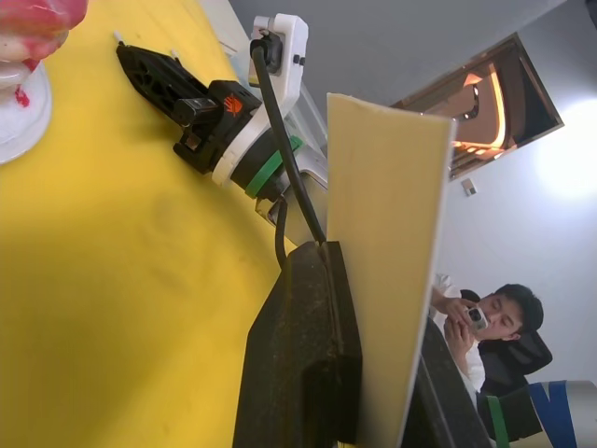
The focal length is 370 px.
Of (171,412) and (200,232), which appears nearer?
(171,412)

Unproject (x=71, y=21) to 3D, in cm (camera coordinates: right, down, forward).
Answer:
(-8.1, -7.2, 12.8)

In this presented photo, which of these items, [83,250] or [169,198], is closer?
[83,250]

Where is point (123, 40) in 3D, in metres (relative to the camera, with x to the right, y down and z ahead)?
(-0.131, -0.137, 0.271)

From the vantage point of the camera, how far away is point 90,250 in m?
0.165

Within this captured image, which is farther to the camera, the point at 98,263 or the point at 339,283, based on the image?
the point at 98,263

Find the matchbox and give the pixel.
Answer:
[392,233]

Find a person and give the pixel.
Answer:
[485,323]

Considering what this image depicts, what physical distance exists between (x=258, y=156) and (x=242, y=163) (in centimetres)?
1.2

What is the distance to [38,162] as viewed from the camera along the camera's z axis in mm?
167

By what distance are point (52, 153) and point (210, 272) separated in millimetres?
108

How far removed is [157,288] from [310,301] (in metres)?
0.146

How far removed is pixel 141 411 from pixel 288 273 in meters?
0.118

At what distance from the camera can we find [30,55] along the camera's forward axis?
13.1cm

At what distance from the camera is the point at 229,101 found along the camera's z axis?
25.6 cm

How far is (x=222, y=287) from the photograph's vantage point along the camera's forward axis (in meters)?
0.240

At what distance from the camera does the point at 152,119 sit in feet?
0.848

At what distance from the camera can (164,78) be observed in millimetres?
249

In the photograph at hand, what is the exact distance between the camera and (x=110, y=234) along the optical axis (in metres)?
0.179
